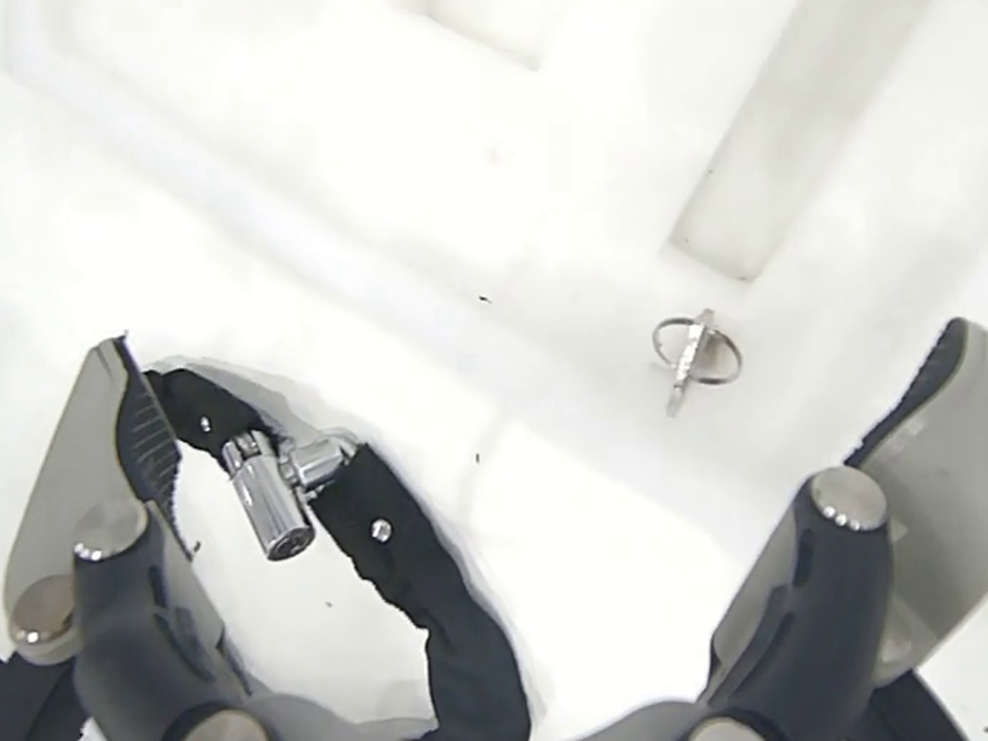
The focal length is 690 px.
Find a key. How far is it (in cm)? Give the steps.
Location: (696, 354)
Edges: (668, 367), (738, 351)
Size in pixels = √((738 − 668)² + (367 − 351)²) = 72 px
Physical size ≈ 1.7 cm
Depth = focal length × physical size / size in pixels = 690 × 1.7 / 72 = 16.3 cm
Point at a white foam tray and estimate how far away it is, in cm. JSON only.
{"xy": [324, 173], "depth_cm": 19.8}
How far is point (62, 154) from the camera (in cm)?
29.2
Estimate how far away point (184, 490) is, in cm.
31.1
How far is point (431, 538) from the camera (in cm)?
24.9
